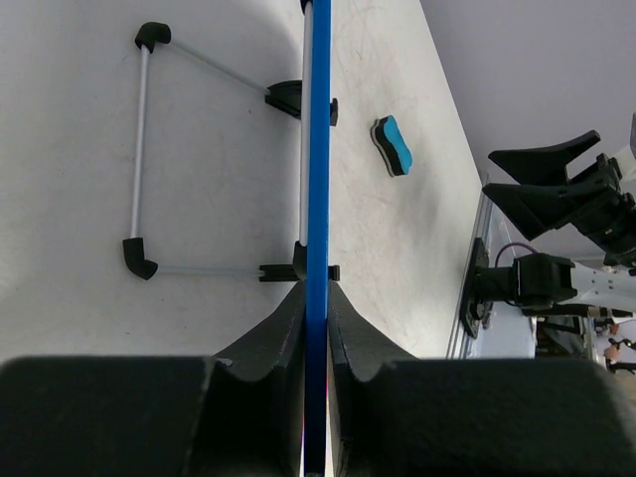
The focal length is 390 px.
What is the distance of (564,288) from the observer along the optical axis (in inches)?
24.10

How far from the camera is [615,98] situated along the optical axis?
696 mm

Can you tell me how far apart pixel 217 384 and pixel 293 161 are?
1.042 feet

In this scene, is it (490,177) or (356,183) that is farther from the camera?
(490,177)

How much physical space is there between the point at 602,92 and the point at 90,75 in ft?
2.69

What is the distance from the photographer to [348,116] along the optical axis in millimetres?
424

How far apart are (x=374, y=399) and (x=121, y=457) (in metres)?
0.03

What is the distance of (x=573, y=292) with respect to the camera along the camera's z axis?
609 millimetres

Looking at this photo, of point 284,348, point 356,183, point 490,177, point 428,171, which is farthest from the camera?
point 490,177

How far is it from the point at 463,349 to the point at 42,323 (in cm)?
60.9

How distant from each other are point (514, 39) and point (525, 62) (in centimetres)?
4.7

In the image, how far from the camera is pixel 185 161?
10.21 inches

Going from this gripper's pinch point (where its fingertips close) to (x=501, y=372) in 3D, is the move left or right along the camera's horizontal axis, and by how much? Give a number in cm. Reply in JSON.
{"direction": "right", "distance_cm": 1.7}

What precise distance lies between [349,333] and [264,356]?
2.3 centimetres

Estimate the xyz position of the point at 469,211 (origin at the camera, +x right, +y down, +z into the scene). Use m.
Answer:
(0.289, -0.065, 0.752)

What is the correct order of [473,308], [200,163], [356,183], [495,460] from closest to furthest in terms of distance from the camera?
1. [495,460]
2. [200,163]
3. [356,183]
4. [473,308]

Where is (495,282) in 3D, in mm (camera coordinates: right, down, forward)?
(305, 66, 676)

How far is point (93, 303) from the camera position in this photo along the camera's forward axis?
207 mm

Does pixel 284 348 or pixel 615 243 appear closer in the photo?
pixel 284 348

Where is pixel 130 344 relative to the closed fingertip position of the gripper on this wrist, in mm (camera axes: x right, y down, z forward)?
(-106, 39, 70)

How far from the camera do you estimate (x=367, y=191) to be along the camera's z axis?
442 mm

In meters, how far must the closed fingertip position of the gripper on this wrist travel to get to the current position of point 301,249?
0.15

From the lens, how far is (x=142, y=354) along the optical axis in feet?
0.74

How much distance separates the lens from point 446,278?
0.62 m

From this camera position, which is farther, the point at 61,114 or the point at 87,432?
the point at 61,114

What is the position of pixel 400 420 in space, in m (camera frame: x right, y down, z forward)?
(0.008, 0.017, 0.037)

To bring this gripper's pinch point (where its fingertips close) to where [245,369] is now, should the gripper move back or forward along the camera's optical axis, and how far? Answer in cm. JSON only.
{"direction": "back", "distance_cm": 8.1}
